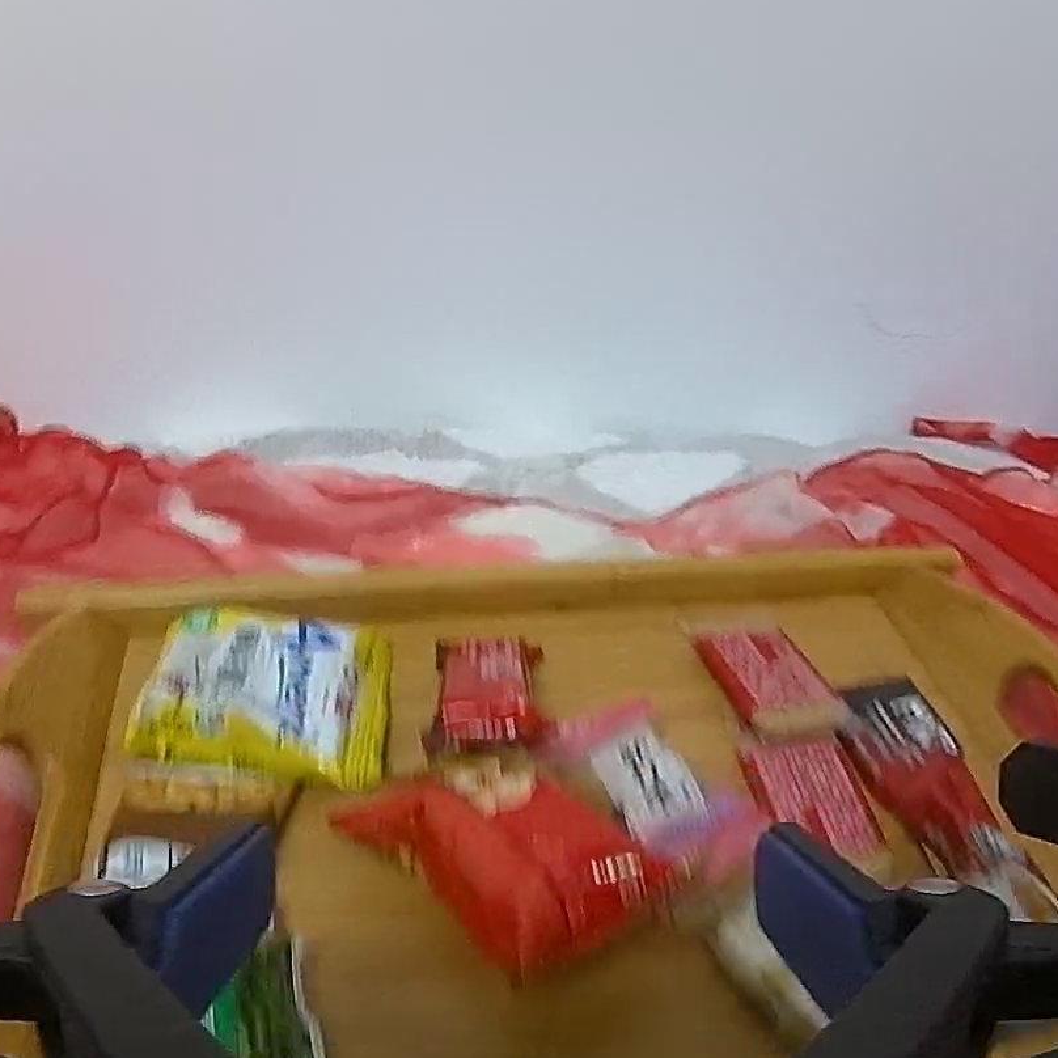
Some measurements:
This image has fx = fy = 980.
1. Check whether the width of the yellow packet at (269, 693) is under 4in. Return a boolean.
true
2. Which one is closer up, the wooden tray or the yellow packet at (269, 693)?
the wooden tray
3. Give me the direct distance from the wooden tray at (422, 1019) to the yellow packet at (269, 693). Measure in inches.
5in
